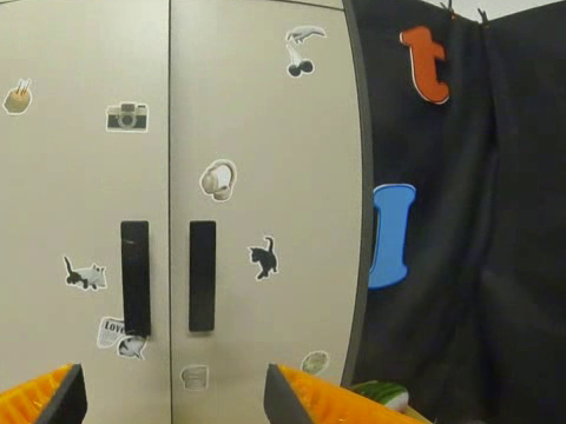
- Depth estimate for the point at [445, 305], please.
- 1079 mm
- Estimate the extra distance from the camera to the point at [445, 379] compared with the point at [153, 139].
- 766 mm
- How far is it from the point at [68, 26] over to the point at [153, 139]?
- 201 mm
